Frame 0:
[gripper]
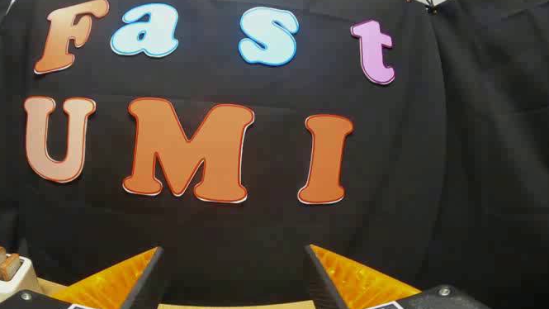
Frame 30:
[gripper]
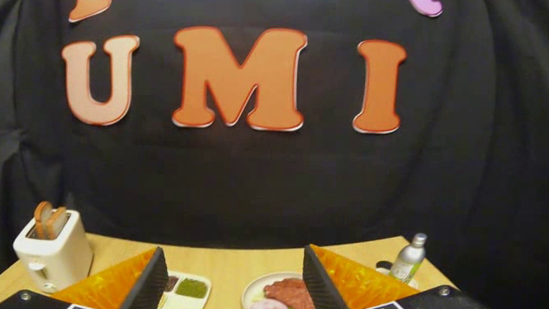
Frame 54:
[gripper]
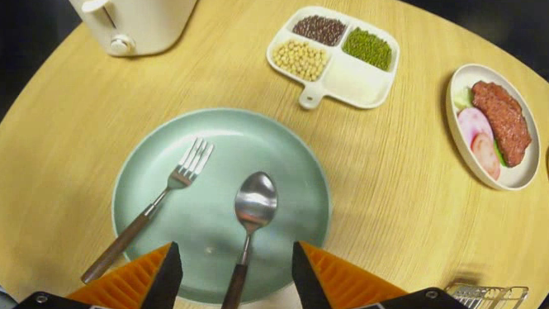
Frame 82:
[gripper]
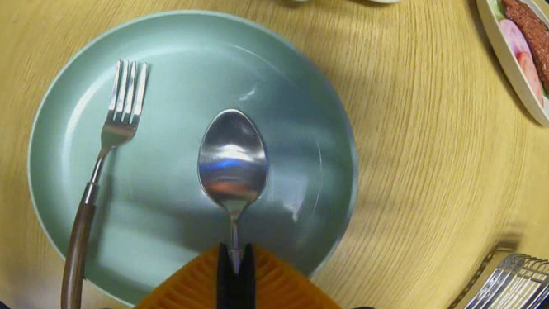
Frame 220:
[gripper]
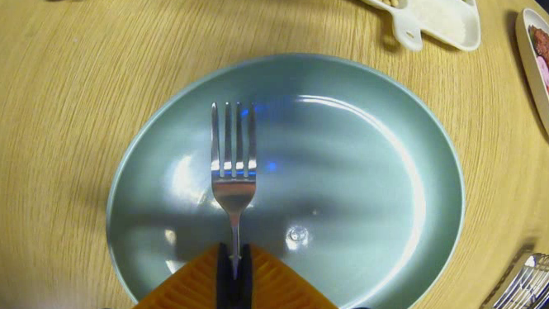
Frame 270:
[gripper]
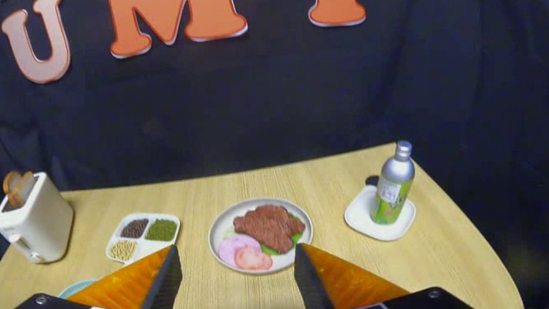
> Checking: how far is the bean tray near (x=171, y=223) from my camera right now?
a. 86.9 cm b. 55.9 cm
b.
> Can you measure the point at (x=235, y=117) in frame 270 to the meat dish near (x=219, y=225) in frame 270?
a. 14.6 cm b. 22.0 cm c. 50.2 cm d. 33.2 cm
d.
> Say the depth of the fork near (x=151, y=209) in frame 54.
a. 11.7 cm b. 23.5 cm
b.
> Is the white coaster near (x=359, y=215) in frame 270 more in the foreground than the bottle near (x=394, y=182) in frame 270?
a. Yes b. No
b.
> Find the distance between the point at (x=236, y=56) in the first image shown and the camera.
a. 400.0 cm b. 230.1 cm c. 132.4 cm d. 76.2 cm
d.
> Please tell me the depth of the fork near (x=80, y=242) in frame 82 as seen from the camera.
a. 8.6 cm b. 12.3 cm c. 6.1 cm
b.
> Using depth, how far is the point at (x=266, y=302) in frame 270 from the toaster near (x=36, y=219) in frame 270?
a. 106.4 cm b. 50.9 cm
b.
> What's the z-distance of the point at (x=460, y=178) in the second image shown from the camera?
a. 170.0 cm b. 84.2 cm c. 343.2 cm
b.
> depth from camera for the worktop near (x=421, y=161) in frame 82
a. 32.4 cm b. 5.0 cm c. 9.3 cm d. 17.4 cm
d.
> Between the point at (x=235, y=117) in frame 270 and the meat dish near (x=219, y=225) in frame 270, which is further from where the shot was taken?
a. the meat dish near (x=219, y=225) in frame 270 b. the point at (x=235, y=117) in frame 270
b.
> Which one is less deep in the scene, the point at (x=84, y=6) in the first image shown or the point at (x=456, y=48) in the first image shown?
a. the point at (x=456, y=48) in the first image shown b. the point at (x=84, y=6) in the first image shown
b.
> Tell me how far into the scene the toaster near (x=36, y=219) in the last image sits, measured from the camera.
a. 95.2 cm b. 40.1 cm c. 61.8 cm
b.
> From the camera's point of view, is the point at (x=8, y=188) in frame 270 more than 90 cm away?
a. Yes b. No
b.
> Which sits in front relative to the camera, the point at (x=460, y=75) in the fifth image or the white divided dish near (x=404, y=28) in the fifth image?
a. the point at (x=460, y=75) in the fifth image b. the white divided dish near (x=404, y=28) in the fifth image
b.
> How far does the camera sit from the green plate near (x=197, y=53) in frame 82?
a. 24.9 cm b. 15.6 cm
b.
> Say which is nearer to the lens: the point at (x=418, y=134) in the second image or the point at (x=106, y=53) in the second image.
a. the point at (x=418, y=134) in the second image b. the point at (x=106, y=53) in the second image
b.
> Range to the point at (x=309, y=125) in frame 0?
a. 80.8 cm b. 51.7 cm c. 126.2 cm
a.
